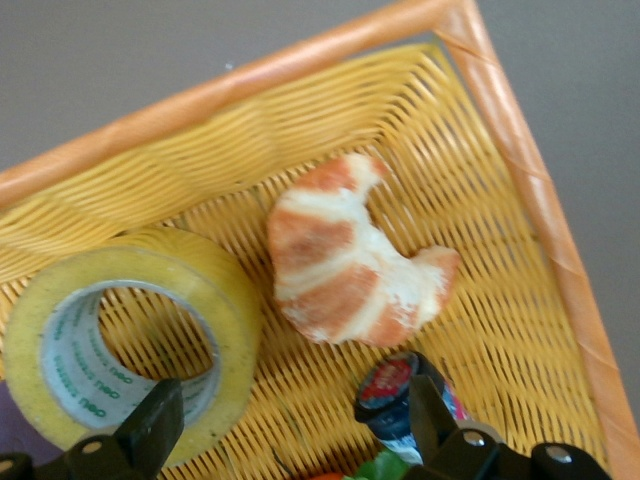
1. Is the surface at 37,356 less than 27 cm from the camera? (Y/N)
Y
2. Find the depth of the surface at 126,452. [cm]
11.0 cm
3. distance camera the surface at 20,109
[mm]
210 mm
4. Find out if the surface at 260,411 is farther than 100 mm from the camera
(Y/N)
Y
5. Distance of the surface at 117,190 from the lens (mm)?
169 mm
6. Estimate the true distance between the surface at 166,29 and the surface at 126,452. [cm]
19.8 cm
